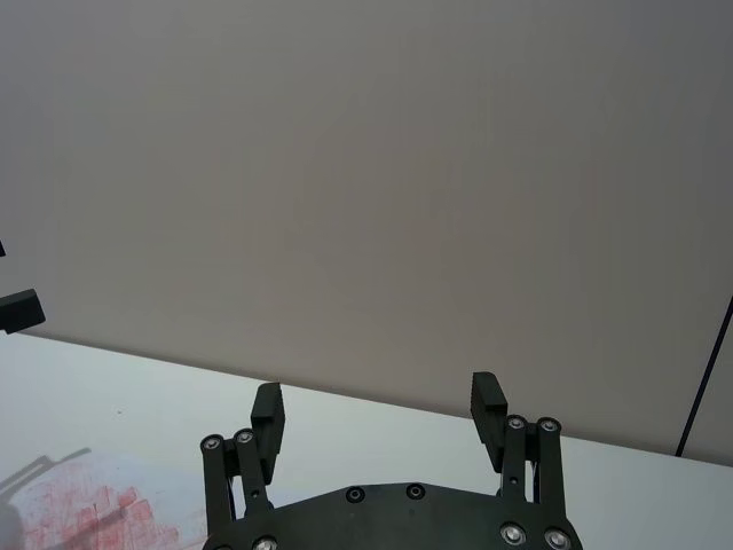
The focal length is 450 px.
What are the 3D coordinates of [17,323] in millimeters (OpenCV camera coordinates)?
(-177, 24, 224)

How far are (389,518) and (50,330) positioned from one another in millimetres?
567

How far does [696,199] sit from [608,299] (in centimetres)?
10.3

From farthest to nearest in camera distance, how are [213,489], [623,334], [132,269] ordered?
[132,269], [623,334], [213,489]

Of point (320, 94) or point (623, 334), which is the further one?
point (623, 334)

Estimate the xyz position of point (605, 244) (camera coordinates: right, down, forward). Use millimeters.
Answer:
(199, -26, 376)

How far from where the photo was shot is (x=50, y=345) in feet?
1.648

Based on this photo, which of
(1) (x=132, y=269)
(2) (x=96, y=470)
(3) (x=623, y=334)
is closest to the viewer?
(2) (x=96, y=470)

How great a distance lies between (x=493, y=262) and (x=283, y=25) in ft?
0.863

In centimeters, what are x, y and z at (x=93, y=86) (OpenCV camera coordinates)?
(-25.2, -17.3, 40.7)

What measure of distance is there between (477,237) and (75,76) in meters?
0.392

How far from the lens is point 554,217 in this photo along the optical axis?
14.76 inches

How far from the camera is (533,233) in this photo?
1.257 feet

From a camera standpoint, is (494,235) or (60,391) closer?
(494,235)

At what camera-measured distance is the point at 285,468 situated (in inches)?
14.47

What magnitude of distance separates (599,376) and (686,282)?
0.368ft

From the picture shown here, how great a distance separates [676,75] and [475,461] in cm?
34.0

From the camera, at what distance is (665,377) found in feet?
1.346

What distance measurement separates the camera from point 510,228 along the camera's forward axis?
1.262 feet

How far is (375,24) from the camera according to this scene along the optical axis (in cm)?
34.6

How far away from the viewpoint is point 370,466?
0.375 meters

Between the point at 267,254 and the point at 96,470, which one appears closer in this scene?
the point at 96,470

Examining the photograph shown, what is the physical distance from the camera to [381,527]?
0.303 feet
